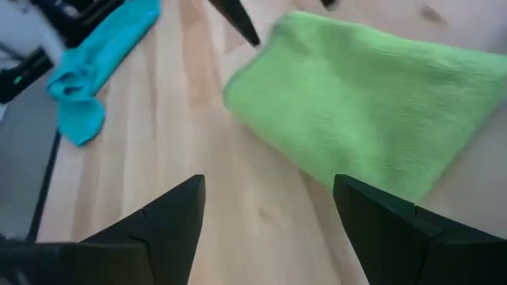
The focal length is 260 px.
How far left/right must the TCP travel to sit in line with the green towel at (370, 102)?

0.060m to the right

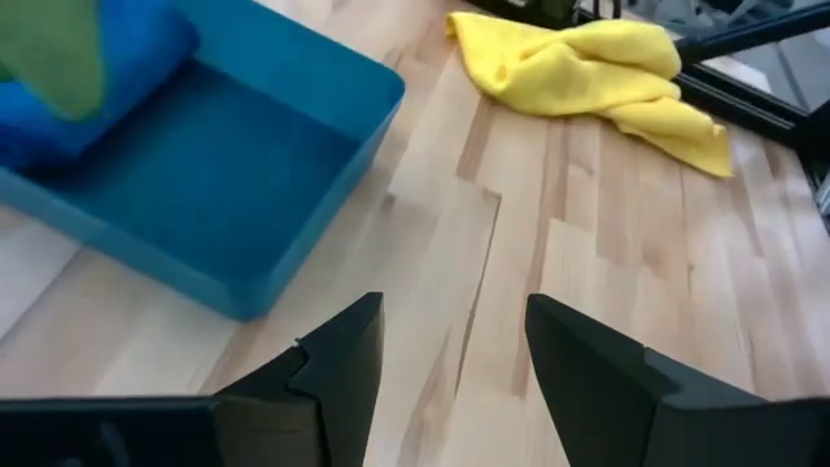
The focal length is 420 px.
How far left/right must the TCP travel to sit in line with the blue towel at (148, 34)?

0.194m to the left

